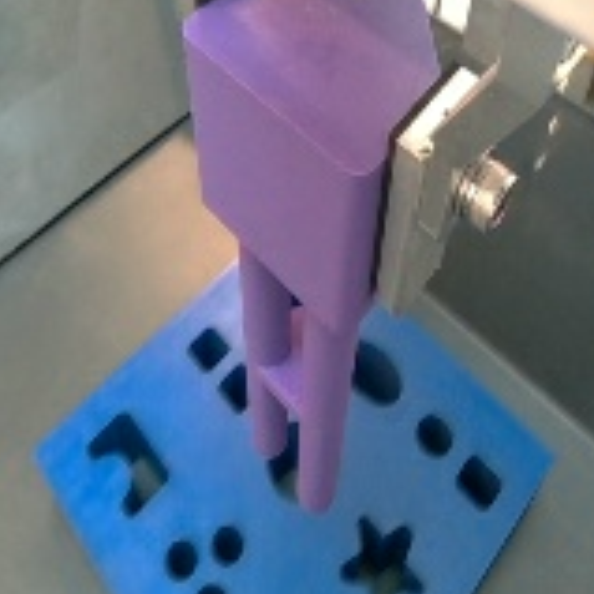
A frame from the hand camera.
> Which is the closer of the two, the point at (263, 382) or the grip at pixel (326, 65)?
grip at pixel (326, 65)
> Which is nearer in depth, the point at (128, 222) or the point at (412, 565)?
point at (412, 565)
> Which one is closer up, the point at (394, 140) or the point at (532, 420)?
point at (394, 140)
> The point at (121, 356) is further than the point at (551, 140) by how much (cm)? Just the number.
9.3
